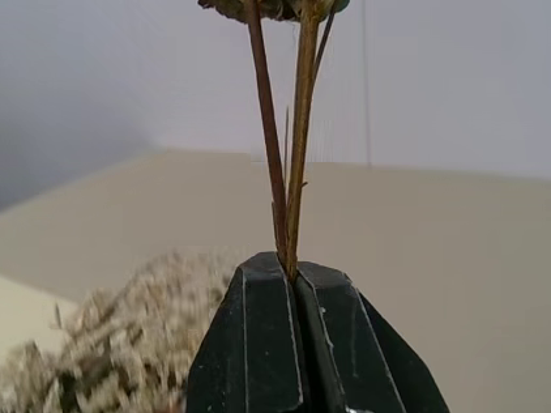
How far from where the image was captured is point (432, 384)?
0.215 feet

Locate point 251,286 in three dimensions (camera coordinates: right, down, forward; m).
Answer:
(-0.004, 0.012, 0.077)

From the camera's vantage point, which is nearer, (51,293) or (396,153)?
(51,293)

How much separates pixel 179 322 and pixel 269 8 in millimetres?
200

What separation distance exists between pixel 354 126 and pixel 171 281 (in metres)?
0.42

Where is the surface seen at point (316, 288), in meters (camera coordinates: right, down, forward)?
(0.006, 0.012, 0.078)

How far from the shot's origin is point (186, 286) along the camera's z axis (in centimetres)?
31.1

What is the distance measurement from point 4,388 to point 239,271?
24.4cm

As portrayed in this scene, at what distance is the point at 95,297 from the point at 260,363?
0.861ft

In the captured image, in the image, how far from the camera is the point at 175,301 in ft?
0.96

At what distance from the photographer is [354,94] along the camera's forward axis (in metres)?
0.66

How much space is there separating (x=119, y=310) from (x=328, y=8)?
8.79 inches

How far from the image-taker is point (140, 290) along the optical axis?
0.978 ft

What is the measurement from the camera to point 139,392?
0.800 feet

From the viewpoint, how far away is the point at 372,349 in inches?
2.67

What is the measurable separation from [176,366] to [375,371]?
0.21 m

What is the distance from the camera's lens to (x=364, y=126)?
0.67 meters

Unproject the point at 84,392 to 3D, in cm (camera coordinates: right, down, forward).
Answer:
(-9.3, 9.0, 24.2)

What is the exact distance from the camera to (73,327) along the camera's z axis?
10.97 inches
